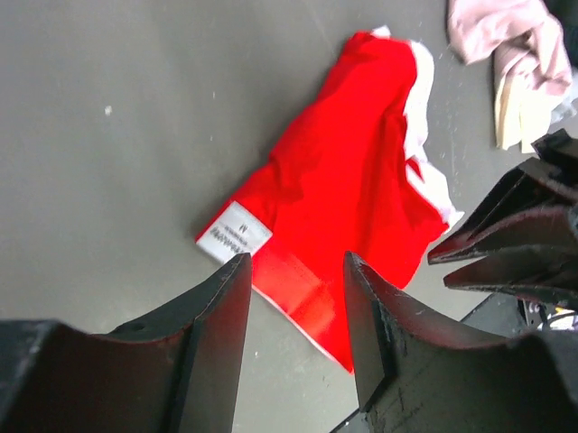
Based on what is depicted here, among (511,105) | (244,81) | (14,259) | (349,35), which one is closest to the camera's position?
(14,259)

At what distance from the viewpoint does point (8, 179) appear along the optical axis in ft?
0.57

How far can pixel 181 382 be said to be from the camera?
0.06 m

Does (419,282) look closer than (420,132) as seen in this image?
No

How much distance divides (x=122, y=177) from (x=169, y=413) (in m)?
0.17

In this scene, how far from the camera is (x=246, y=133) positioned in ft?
0.79

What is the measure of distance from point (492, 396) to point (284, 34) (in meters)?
0.26

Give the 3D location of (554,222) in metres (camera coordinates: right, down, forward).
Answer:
(0.112, 0.002, 0.150)

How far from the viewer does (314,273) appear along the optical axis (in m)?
0.25

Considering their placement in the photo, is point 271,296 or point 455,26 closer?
point 271,296

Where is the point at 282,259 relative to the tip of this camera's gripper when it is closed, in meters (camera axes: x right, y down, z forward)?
(-0.009, 0.009, 0.090)

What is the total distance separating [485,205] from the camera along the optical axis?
219mm

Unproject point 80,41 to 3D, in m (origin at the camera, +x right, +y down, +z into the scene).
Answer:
(-0.114, -0.095, 0.187)

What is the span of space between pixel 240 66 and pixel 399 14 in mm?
167

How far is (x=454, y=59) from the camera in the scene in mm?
349

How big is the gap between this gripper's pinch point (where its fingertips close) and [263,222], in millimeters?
86

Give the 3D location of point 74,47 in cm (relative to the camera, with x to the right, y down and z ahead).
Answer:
(-11.7, -9.1, 18.6)

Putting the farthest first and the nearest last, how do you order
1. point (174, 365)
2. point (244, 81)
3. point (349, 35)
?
point (349, 35), point (244, 81), point (174, 365)

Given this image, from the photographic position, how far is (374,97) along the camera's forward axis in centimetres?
27.8

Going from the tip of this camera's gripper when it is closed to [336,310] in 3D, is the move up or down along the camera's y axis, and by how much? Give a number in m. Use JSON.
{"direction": "down", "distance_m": 0.052}

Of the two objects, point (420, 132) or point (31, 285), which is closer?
point (31, 285)

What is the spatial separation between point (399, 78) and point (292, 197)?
0.13 metres

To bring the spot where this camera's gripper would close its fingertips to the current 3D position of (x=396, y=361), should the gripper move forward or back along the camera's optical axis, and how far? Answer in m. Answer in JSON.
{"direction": "back", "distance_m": 0.081}

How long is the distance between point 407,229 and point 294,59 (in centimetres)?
16.9

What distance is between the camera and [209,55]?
223 millimetres

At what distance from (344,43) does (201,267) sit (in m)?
0.20

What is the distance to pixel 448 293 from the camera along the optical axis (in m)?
0.36
